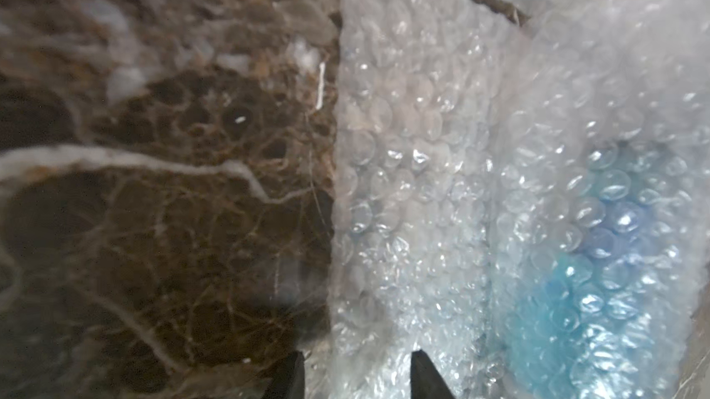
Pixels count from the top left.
The gripper is lined up with the bubble wrap tube at pixel (585,228) once it moves 82 millimeters right and 38 millimeters up.
